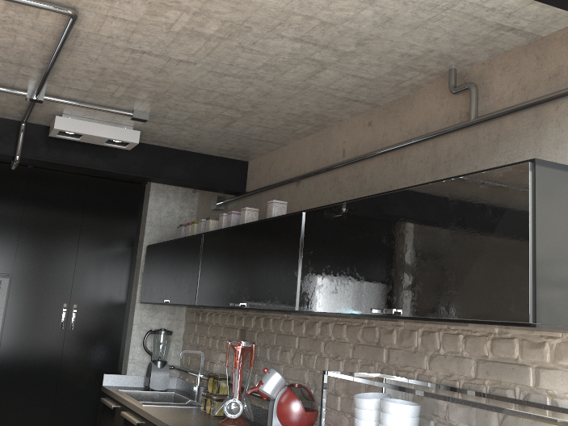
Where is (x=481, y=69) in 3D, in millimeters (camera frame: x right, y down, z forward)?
(742, -540, 2662)

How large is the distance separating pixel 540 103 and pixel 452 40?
39 centimetres

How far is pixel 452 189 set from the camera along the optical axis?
6.95 ft

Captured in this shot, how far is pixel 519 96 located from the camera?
2459 millimetres

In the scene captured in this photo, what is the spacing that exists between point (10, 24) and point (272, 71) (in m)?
1.05

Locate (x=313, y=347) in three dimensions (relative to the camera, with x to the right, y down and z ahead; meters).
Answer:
(0.14, 0.65, 3.59)

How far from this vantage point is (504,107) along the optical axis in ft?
8.27

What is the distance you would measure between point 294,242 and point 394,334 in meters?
0.55

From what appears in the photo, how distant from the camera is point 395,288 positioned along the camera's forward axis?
2.32m

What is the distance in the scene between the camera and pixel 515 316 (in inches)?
72.2

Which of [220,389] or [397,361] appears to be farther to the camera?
[220,389]

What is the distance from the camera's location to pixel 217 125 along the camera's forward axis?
12.7ft

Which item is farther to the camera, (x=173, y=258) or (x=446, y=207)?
(x=173, y=258)

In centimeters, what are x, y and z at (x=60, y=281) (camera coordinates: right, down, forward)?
(-163, 50, 526)

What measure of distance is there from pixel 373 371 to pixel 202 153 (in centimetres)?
204

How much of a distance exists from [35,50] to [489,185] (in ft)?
6.40

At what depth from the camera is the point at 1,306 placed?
16.6 feet

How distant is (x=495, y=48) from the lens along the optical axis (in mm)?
2520

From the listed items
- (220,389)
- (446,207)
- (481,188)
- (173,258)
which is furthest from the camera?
(173,258)

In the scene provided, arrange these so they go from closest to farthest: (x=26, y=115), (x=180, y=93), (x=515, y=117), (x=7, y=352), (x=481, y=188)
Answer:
(x=481, y=188), (x=515, y=117), (x=180, y=93), (x=26, y=115), (x=7, y=352)

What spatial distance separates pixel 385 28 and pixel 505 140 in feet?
1.88

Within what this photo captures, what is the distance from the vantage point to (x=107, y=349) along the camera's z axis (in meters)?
5.36

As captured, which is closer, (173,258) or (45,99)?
(45,99)
